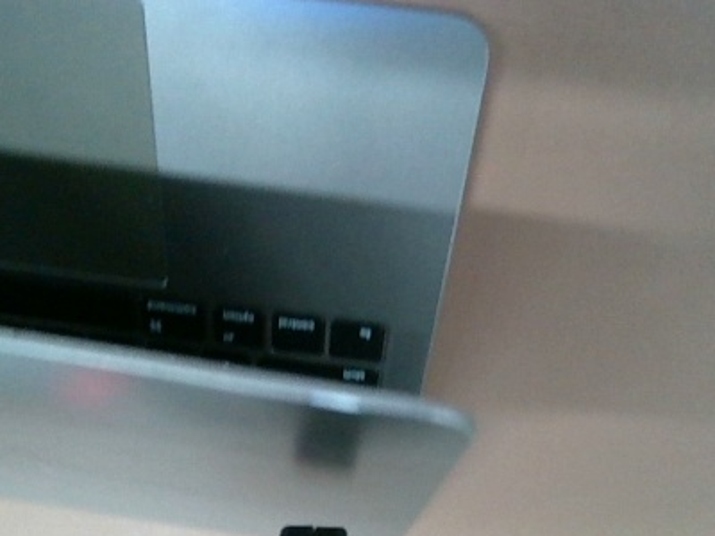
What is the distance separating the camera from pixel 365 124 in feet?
0.599

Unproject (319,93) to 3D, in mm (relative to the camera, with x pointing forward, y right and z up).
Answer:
(180, -10, 44)

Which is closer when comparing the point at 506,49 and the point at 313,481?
the point at 506,49

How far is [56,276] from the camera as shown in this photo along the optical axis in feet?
0.716

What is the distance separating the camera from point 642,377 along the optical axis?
0.229 metres

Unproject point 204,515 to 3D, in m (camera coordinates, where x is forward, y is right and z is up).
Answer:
(0.283, -0.064, -0.104)

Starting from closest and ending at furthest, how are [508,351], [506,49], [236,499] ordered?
[506,49] → [508,351] → [236,499]

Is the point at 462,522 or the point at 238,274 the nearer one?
the point at 238,274

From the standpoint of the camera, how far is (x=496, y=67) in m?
0.180

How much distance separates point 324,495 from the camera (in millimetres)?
256

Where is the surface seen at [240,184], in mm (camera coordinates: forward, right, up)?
(195, -33, 23)

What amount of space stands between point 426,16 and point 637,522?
21.2cm

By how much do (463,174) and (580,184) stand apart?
0.034 m

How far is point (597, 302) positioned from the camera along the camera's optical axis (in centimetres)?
21.5

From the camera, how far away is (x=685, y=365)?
0.224 meters

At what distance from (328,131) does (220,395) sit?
79mm

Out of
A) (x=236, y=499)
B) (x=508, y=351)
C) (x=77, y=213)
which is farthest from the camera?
(x=236, y=499)

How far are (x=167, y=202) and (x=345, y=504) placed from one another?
13.5cm

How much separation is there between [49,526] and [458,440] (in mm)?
201

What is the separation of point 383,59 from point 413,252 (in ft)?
0.183

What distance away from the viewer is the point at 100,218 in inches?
8.08

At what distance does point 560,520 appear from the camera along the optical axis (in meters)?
0.271
